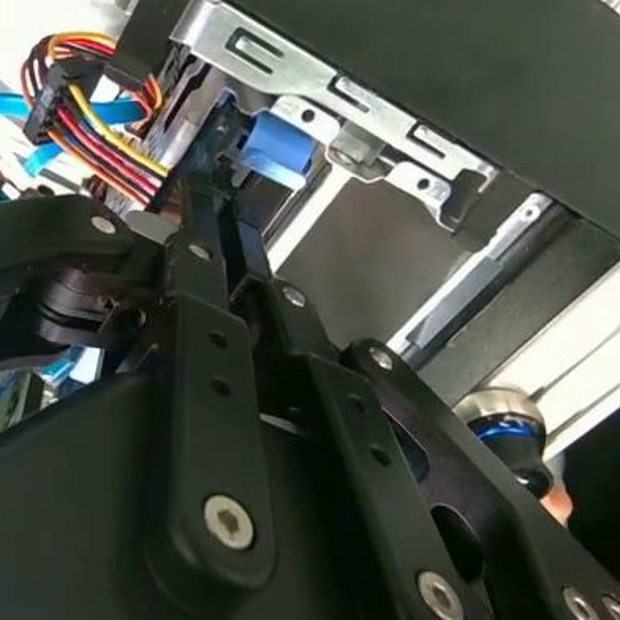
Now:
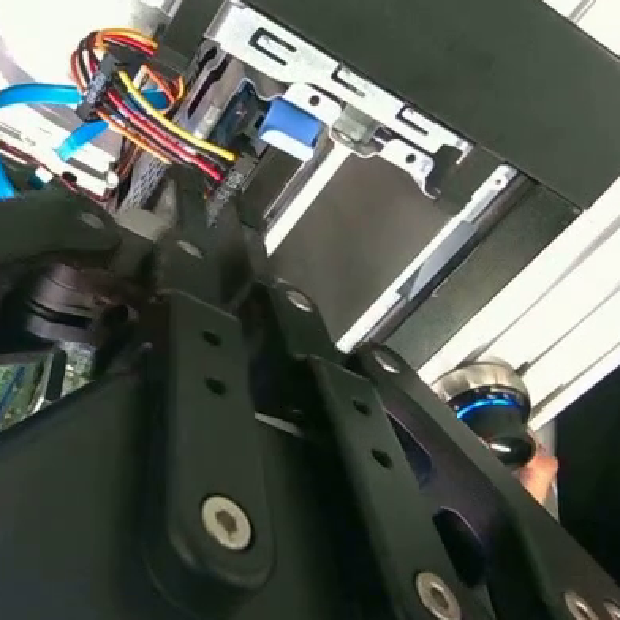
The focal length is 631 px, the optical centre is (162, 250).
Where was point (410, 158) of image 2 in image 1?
[423, 184]
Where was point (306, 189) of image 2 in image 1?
[300, 216]
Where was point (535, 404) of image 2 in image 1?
[551, 431]
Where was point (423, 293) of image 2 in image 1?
[437, 340]
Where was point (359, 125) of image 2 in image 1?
[362, 144]
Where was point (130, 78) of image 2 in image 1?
[85, 92]
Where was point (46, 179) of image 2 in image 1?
[14, 194]
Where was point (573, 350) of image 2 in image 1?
[592, 374]
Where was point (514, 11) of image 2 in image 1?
[556, 7]
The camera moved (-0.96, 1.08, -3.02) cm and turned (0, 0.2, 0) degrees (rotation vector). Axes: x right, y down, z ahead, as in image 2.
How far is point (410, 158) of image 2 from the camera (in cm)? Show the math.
Match in image 1: (423, 184)
Lens distortion: small
With the camera's turn undone = (423, 184) rotated by (0, -0.2, 0) degrees = (420, 184)
Parallax in y = 184 - 158 = 26 px
Pixels from centre = 184 - 250 = -66 px
Depth = (focal length * move down - pixels from centre * move ahead) / parallax = (631 * 1.08 - (-66) * (-3.02)) / 26 = (681.48 - 199.32) / 26 = 482.16 / 26 = 18.5 cm
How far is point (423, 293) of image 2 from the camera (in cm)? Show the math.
Match in image 1: (437, 340)
Lens distortion: small
With the camera's turn undone = (437, 340) rotated by (0, -0.2, 0) degrees = (434, 340)
Parallax in y = 340 - 293 = 47 px
Pixels from centre = 340 - 250 = 90 px
Depth = (focal length * move down - pixels from centre * move ahead) / parallax = (631 * 1.08 - 90 * (-3.02)) / 47 = (681.48 - (-271.8)) / 47 = 953.28 / 47 = 20.3 cm
